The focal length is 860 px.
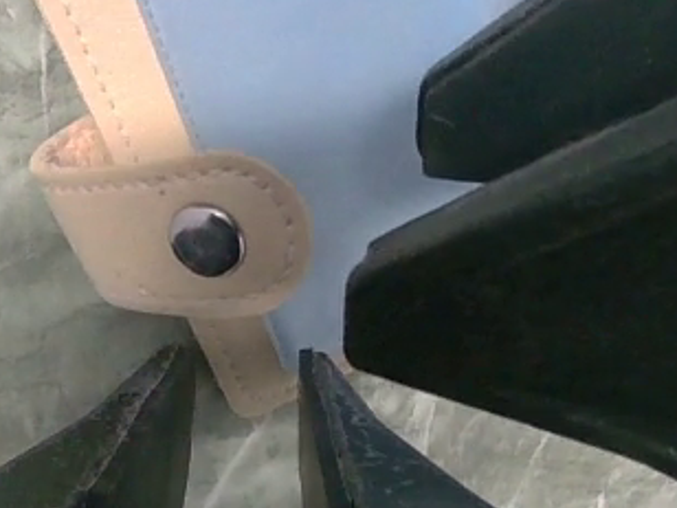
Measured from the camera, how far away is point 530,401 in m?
0.08

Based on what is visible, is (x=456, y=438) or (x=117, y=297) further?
(x=456, y=438)

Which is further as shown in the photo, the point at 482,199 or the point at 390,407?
the point at 390,407

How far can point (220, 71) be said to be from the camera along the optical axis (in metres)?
0.13

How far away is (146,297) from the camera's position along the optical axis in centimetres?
13.0

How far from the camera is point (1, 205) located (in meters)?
0.13

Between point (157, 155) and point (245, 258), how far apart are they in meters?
0.02

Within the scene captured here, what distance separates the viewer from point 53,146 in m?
0.13

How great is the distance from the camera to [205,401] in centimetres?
15.6

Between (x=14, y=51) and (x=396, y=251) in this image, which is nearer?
(x=396, y=251)

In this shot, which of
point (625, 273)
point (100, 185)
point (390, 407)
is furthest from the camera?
point (390, 407)

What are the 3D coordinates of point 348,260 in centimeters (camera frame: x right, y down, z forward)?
(0.1, 0.1, 15.0)

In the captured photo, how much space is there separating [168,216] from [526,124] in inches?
2.01

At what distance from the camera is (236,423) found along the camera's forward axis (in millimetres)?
160

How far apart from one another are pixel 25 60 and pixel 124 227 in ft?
0.09

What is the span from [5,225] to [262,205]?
0.04m

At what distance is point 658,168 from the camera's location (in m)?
0.06

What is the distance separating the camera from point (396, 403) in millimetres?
171

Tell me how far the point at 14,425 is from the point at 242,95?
0.07m

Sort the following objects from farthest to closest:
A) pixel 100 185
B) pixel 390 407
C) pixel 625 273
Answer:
pixel 390 407
pixel 100 185
pixel 625 273

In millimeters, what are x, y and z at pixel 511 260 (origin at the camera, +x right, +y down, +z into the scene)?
(14, 1, 72)

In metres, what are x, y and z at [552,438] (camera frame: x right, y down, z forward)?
(0.046, 0.040, 0.191)

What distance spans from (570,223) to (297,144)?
77 mm
